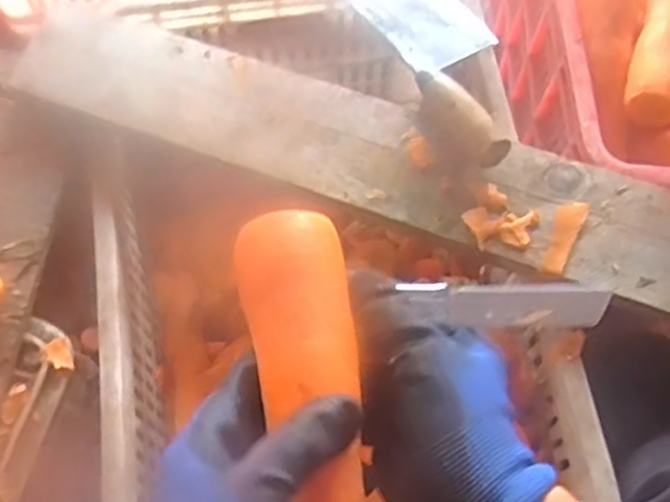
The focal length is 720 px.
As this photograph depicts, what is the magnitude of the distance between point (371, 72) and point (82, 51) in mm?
315

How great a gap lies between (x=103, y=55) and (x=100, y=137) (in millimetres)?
69

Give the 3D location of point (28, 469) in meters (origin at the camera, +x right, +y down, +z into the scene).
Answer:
(-0.221, 0.157, 0.503)

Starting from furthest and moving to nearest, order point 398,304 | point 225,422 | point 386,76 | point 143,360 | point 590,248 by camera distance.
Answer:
point 386,76
point 143,360
point 590,248
point 398,304
point 225,422

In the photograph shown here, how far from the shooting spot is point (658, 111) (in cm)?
60.0

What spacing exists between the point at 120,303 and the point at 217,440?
0.880 ft

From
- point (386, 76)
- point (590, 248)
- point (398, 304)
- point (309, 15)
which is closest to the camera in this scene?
point (398, 304)

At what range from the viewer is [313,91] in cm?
60.2

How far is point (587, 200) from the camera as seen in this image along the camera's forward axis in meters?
0.559

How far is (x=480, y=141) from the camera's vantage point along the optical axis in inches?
21.29

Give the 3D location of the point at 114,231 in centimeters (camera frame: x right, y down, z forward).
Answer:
(-17.4, -1.5, 56.3)

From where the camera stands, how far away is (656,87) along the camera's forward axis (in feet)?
1.956

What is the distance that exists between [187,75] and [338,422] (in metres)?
0.387

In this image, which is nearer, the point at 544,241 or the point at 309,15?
the point at 544,241

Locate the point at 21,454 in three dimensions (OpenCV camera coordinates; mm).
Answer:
(-226, 147, 505)

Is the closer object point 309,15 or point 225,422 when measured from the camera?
point 225,422

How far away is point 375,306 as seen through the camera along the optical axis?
0.357 metres

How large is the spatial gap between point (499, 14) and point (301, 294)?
69.2 cm

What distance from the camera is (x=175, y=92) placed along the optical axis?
59.2 centimetres

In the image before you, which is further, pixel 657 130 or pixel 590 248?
pixel 657 130

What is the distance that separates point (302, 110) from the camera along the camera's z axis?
0.591 m

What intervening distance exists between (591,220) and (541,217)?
0.036m

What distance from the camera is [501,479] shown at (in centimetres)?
30.6
